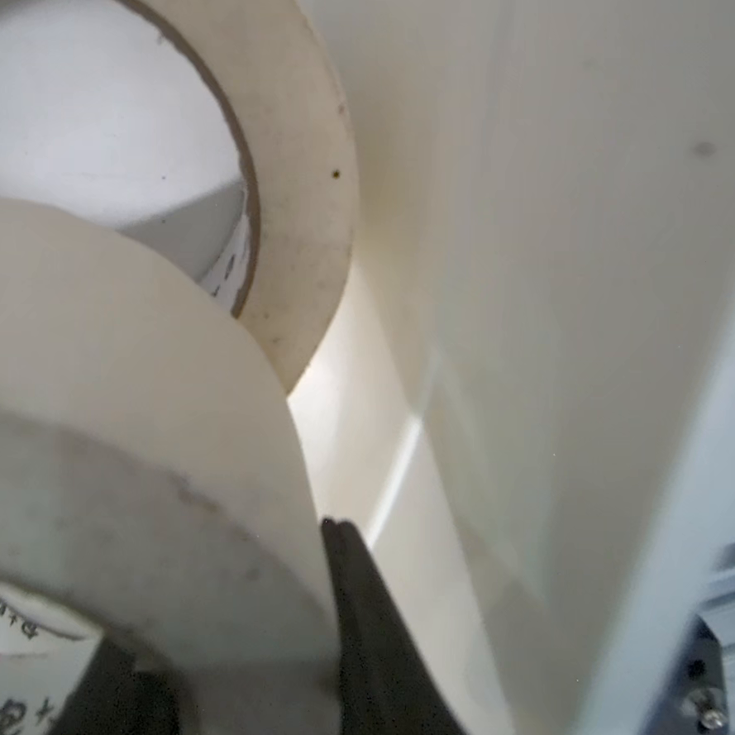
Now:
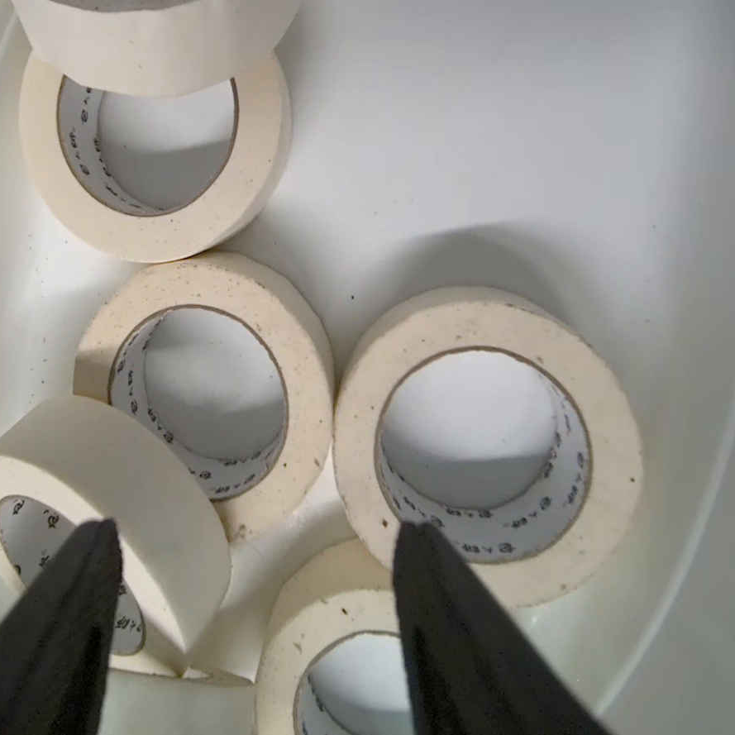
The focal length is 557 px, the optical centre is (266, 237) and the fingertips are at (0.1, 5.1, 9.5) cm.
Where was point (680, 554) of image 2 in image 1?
[435, 286]
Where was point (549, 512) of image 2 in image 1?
[232, 277]
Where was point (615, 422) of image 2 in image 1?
[275, 58]
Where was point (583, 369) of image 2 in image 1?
out of view
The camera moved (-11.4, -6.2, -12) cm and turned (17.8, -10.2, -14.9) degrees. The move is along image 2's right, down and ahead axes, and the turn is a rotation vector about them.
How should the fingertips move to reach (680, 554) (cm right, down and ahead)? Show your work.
Match in image 1: (435, 286)
Lens distortion: small
Corrected for the turn = (435, 286) rotated by (-17.8, 10.2, 14.9) degrees = (526, 547)
Parallax in x = 526 − 680 = -154 px
Pixels from centre = 526 − 266 = 260 px
Depth = (focal length × move right − pixels from centre × move ahead) / parallax = (557 × (-11.4) − 260 × (-12)) / (-154) = (-6349.8 − (-3120)) / (-154) = -3229.8 / (-154) = 21.0 cm
Right of the camera ≈ 15.7 cm
Down from the camera ≈ 11.2 cm
Offset = (right, down, depth) − fingertips = (15.7, 11.2, 21.0) − (0.1, 5.1, 9.5) = (15.6, 6.1, 11.5) cm
Would the fingertips close on that exact spot? no
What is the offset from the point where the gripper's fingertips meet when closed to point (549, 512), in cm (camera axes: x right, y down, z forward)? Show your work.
Match in image 1: (232, 277)
Lens distortion: small
Corrected for the turn = (232, 277) rotated by (-17.8, 10.2, 14.9) degrees = (299, 462)
Parallax in x = 299 − 549 = -250 px
Pixels from centre = 299 − 266 = 33 px
Depth = (focal length × move right − pixels from centre × move ahead) / parallax = (557 × (-11.4) − 33 × (-12)) / (-250) = (-6349.8 − (-396)) / (-250) = -5953.8 / (-250) = 23.8 cm
Right of the camera ≈ 12.2 cm
Down from the camera ≈ 11.0 cm
Offset = (right, down, depth) − fingertips = (12.2, 11.0, 23.8) − (0.1, 5.1, 9.5) = (12.1, 5.9, 14.3) cm
Would the fingertips close on that exact spot? no
